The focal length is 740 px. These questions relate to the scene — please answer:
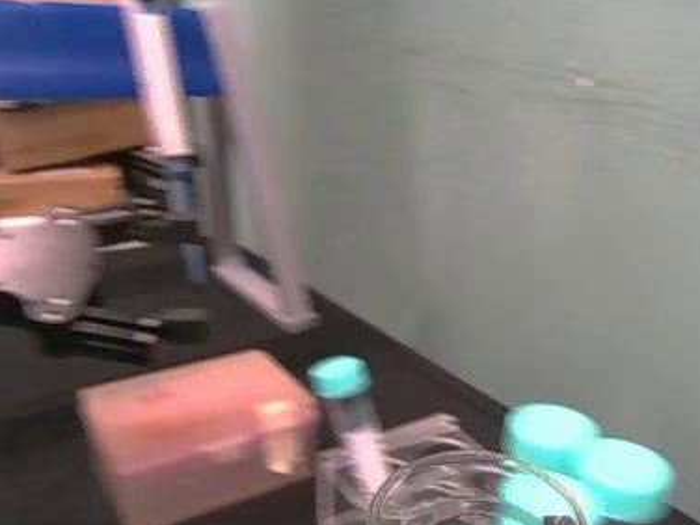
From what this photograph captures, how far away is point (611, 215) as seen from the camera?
0.852m

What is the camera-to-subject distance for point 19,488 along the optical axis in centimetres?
45.1

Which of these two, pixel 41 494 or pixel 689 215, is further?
pixel 689 215

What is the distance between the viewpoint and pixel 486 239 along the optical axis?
3.461ft

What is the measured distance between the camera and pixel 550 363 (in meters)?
0.997

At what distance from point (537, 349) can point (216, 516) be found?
68.1cm

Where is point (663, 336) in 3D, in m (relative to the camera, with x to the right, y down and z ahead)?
(0.368, 0.086, 0.821)

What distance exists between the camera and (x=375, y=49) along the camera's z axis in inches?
46.97

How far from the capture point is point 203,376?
470 millimetres

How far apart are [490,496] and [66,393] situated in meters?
0.470

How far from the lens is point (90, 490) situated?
0.449 meters

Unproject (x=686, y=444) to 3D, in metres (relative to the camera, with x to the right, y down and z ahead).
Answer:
(0.399, 0.216, 0.822)

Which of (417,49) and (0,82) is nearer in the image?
(0,82)

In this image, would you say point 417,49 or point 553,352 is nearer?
point 553,352

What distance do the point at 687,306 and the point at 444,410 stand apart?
15.71 inches

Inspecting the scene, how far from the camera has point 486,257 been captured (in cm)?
106.4

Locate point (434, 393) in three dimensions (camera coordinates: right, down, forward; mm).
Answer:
(65, 101, 558)

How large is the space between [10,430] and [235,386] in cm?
16.5

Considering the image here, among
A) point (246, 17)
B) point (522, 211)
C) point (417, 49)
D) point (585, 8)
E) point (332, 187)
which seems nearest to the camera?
point (585, 8)

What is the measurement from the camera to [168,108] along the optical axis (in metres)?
0.565

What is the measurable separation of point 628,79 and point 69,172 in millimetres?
1439

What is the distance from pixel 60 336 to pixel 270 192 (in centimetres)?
31.0

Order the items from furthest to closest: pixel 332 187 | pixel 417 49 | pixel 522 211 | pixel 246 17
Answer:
pixel 246 17 > pixel 332 187 > pixel 417 49 > pixel 522 211
